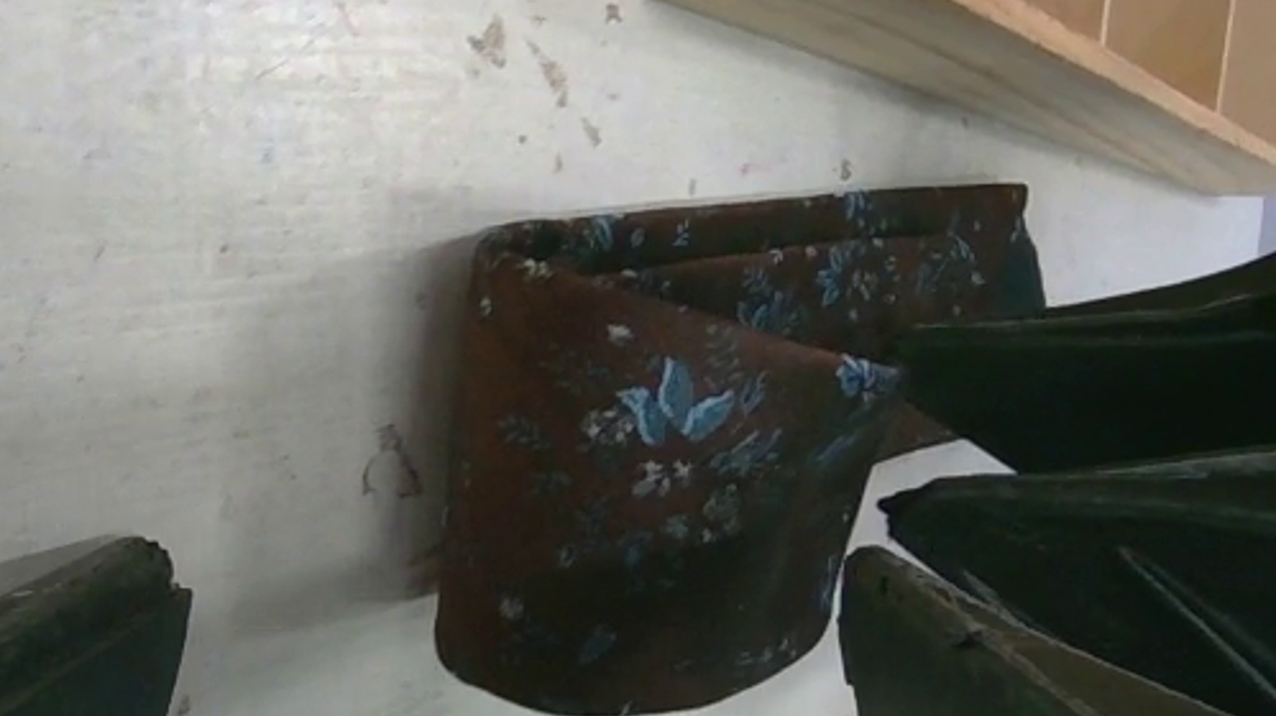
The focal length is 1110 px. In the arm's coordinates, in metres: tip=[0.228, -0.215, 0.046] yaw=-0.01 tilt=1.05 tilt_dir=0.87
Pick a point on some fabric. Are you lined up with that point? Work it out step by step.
Fabric: pixel (678, 384)
Spot straight below the gripper: (330, 519)
Offset right in the picture: about 0.020 m
Offset up in the picture: about 0.023 m
Picture right, in the arm's axes = (cos(yaw), sin(yaw)) = (cos(-0.01), sin(-0.01)) = (1.000, -0.010)
Picture up, in the arm's axes = (-sin(yaw), cos(yaw)) = (0.010, 1.000)
Move = offset right * picture right + offset up * picture up = 0.020 * (1.000, -0.010) + 0.023 * (0.010, 1.000) = (0.020, 0.023) m
Target = tip + move = (0.228, -0.215) + (0.020, 0.023) = (0.248, -0.192) m
Length of the move = sqrt(0.020^2 + 0.023^2) = 0.030 m
Lined up (within 0.02 m)? 0.030 >= 0.02, so no
